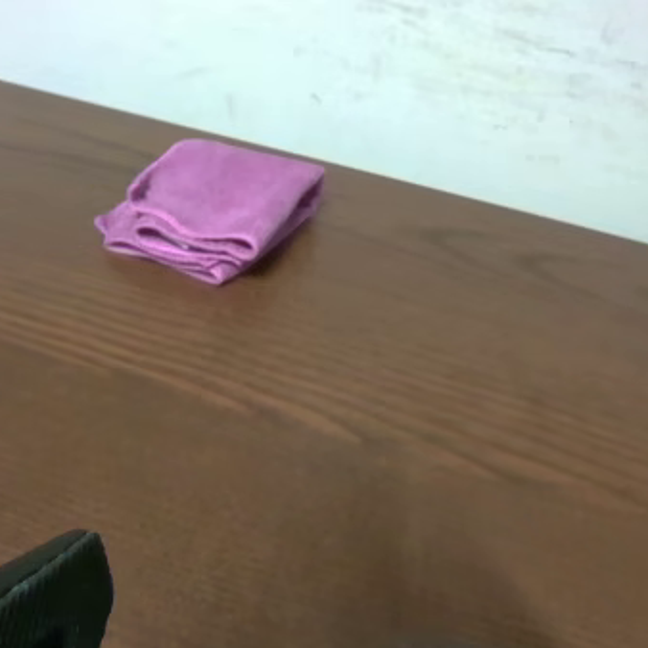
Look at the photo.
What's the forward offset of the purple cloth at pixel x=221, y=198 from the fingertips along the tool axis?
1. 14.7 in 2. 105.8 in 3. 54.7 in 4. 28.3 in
1.
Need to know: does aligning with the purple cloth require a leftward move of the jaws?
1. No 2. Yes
2.
